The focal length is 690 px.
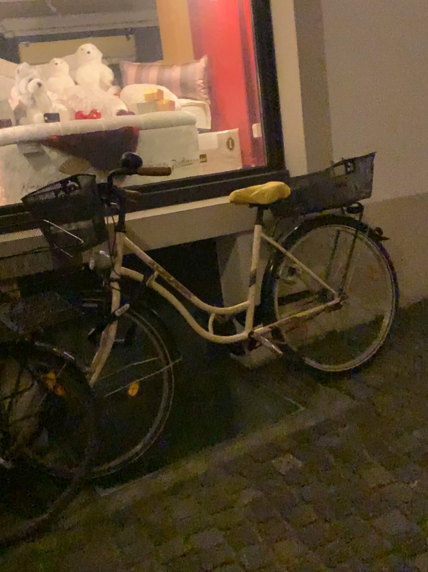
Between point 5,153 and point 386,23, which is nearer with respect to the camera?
point 5,153

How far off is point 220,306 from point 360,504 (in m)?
1.26

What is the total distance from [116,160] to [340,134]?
1109 millimetres

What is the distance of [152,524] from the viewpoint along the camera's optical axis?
2.22 metres

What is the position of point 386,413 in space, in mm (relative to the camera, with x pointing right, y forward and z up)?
(675, 2712, -502)

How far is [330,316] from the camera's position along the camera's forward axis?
3085 mm

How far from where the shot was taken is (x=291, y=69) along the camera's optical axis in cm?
324

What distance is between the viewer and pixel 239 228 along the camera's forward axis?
3.03m

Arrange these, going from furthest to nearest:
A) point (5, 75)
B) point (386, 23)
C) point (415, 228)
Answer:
point (415, 228) > point (386, 23) > point (5, 75)

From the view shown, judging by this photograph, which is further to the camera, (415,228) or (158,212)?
(415,228)

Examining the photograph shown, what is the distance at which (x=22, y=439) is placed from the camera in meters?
2.20

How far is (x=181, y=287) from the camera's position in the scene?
3060 millimetres

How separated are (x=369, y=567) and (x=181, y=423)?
3.83 ft

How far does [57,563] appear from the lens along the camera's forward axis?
209 centimetres

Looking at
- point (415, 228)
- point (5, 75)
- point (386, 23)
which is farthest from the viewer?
point (415, 228)

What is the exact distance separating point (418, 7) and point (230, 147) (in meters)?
1.20

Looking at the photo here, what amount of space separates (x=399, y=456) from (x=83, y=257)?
1.30 meters

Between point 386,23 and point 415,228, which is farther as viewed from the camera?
point 415,228

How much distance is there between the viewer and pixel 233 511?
87.9 inches

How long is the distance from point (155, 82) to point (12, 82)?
2.21 ft

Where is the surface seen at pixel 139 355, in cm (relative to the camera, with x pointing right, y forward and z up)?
(-33, 303, -31)

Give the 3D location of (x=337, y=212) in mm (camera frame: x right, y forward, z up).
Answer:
(543, 3046, 324)

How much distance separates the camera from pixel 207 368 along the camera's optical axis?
3.32m
